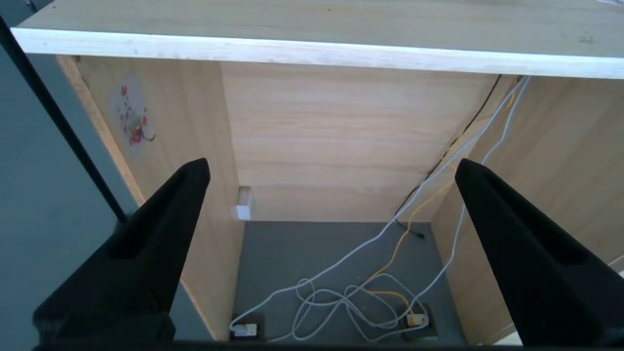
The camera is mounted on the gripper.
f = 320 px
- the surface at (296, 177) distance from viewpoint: 108 cm.
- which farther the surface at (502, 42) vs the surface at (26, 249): The surface at (26, 249).
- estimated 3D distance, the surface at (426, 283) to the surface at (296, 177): 58 cm.
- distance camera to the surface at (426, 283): 114 cm.
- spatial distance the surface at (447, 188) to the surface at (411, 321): 45 cm.
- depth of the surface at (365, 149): 100 cm.
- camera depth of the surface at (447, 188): 114 cm.
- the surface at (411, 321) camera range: 106 cm.
